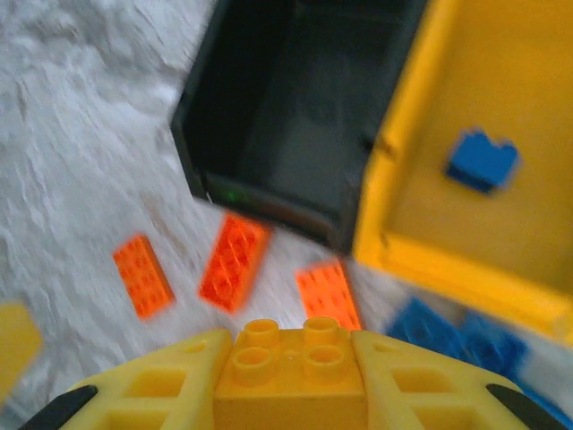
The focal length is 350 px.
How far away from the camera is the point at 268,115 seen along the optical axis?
26.8cm

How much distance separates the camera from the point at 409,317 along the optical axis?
205mm

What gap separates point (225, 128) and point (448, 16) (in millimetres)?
145

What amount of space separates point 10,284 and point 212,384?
38.0cm

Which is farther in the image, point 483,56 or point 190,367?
point 483,56

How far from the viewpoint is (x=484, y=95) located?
219 mm

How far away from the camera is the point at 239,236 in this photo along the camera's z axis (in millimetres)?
244

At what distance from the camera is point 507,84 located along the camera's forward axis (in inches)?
8.50

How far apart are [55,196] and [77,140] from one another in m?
0.059

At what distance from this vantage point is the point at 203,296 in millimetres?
247

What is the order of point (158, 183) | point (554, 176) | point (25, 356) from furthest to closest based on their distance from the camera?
1. point (158, 183)
2. point (554, 176)
3. point (25, 356)

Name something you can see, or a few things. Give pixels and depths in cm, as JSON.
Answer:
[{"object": "small yellow-orange studded plastic brick", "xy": [288, 354], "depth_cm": 8.0}, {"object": "black open-topped plastic bin", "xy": [295, 98], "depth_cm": 26.3}, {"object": "yellow-orange plastic bin", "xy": [501, 260], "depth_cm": 20.6}]

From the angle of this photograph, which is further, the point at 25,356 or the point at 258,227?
the point at 258,227

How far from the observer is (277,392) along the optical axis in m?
0.069

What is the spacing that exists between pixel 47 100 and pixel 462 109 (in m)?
0.384

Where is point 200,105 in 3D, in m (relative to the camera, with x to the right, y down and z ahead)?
(-0.053, -0.066, 0.210)

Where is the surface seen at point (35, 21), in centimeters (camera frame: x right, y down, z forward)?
(-27.3, -20.9, 37.5)

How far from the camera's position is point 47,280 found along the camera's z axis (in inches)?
12.86
